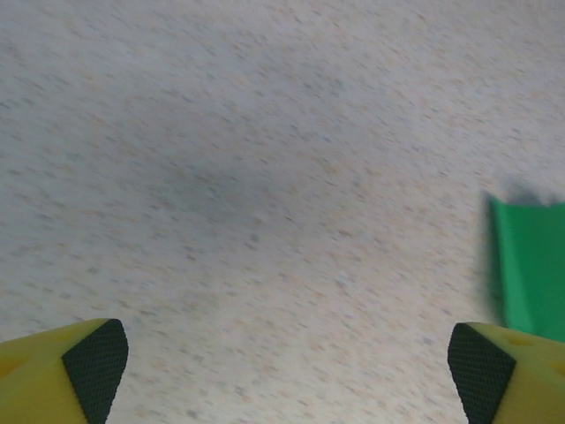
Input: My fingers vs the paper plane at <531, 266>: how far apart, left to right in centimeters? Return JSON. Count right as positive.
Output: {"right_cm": 19.3}
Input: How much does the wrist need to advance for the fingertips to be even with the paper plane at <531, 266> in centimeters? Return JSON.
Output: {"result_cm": 15.7}
